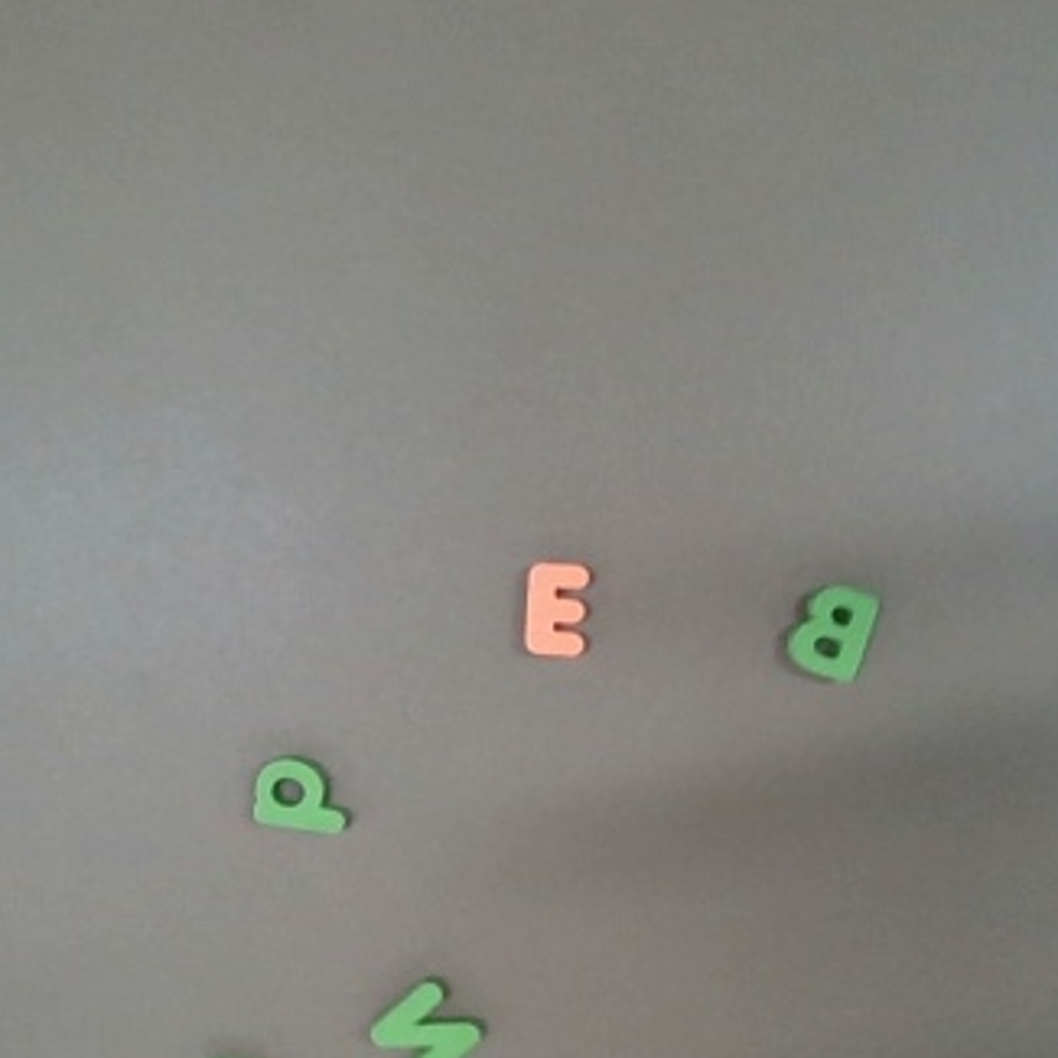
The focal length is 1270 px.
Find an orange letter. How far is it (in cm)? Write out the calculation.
Position in the image: (548, 613)
Endpoints: (552, 657), (561, 563)
Apparent size = √((561 − 552)² + (657 − 563)²) = 94 px
Physical size ≈ 3.3 cm
Depth = focal length × physical size ÷ apparent size = 1270 × 3.3 ÷ 94 = 44.6 cm
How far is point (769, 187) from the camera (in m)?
0.431
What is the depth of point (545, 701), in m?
0.454
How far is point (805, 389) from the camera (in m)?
0.440
